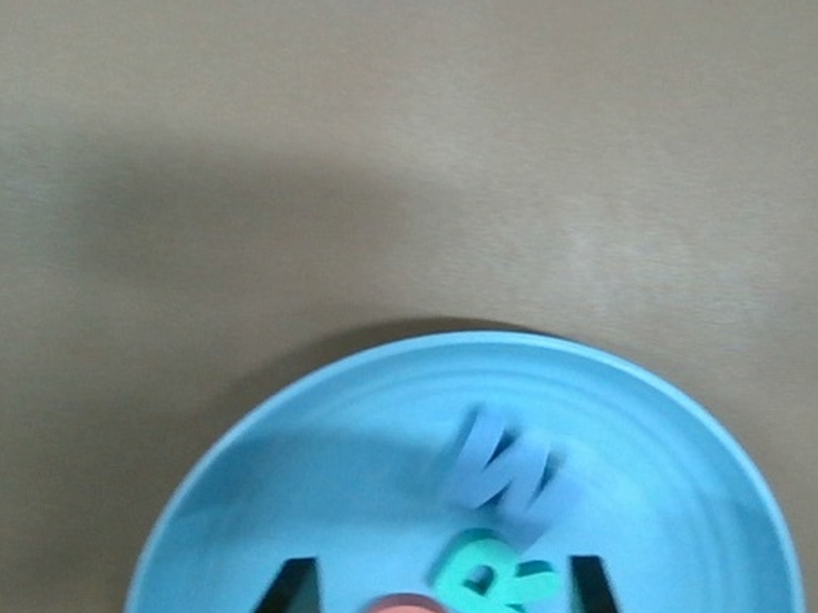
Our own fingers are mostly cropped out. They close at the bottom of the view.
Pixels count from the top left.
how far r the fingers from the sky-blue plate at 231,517 Roughly 7 cm.
